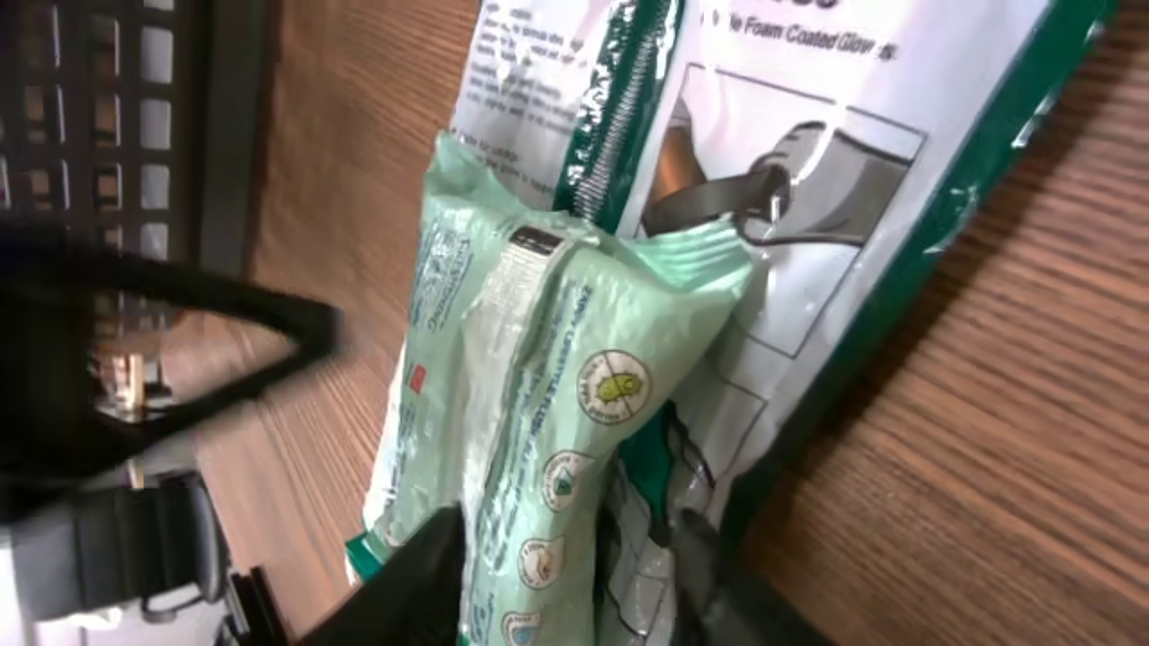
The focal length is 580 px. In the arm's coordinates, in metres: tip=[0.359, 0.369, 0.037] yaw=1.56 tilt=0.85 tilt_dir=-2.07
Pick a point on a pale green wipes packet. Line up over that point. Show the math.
Pale green wipes packet: at (568, 316)
Going straight down, the gripper lands at: (676, 489)
Error right in the picture: about -0.010 m
Error up in the picture: about 0.035 m
Picture right, in the arm's axes = (cos(yaw), sin(yaw)) = (cos(1.56), sin(1.56)) = (0.011, 1.000)
Picture up, in the arm's axes = (-sin(yaw), cos(yaw)) = (-1.000, 0.011)
Move = error right * picture right + error up * picture up = -0.010 * (0.011, 1.000) + 0.035 * (-1.000, 0.011) = (-0.035, -0.010) m
Goal = tip + move = (0.359, 0.369) + (-0.035, -0.010) = (0.324, 0.359) m
Length of the move = sqrt((-0.035)^2 + (-0.010)^2) = 0.036 m
Lined up already (within 0.02 m)? 0.036 >= 0.02, so no
